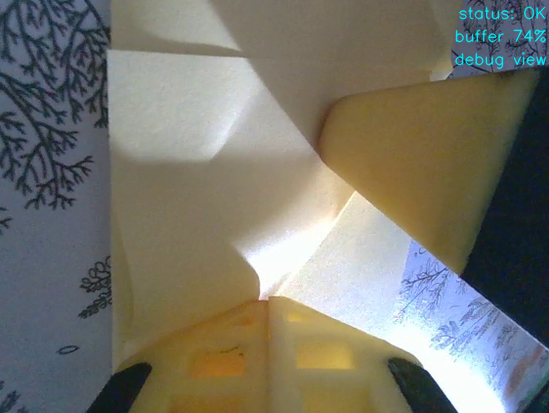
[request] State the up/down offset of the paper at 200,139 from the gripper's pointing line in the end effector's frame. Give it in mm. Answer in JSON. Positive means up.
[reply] {"up_mm": 47}
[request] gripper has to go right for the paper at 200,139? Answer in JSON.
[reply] {"value": false}
